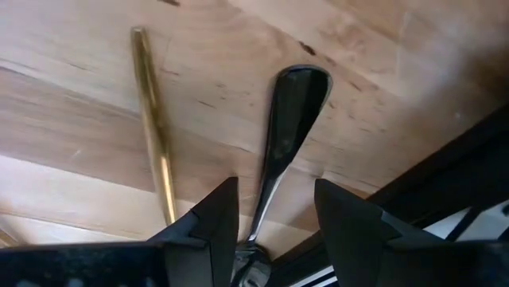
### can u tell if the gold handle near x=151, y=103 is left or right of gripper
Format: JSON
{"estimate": "left"}

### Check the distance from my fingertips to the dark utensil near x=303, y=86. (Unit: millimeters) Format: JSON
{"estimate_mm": 48}

